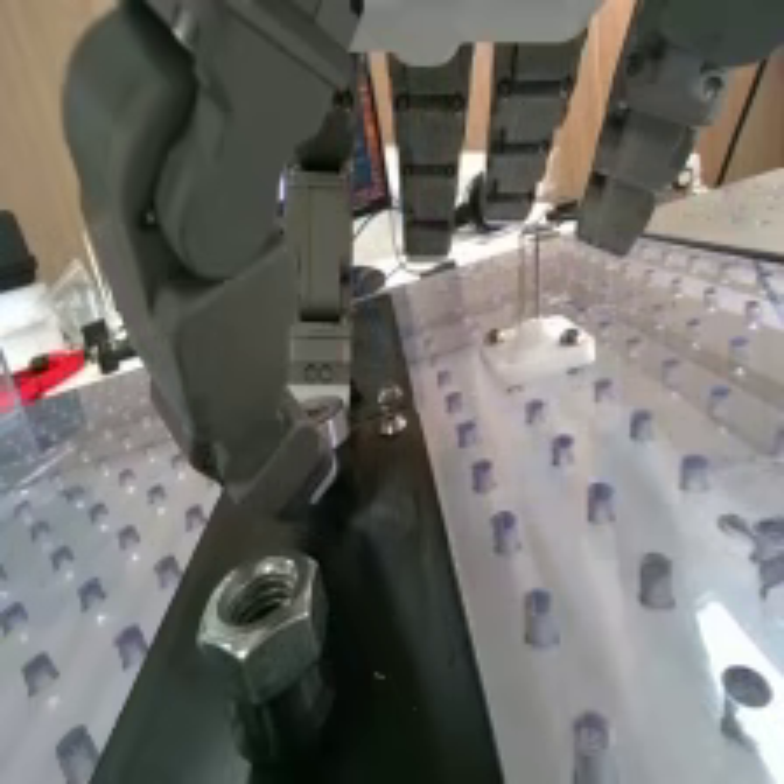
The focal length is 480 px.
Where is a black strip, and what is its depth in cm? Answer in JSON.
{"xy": [393, 656], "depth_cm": 8.7}
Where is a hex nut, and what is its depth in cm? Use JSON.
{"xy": [246, 656], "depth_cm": 7.0}
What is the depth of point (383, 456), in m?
0.149
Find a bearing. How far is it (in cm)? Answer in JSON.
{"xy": [327, 418], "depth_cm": 14.0}
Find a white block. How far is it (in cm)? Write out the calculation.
Location: (540, 355)
Edges: (490, 364), (586, 332)
Span in pixels = sqrt((586 - 490)**2 + (364 - 332)**2) = 101 px
True span ~ 3.8 cm
Depth = focal length * true span / span in pixels = 480 * 3.8 / 101 = 18.1 cm
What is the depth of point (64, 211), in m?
2.493
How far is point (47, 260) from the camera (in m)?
2.527
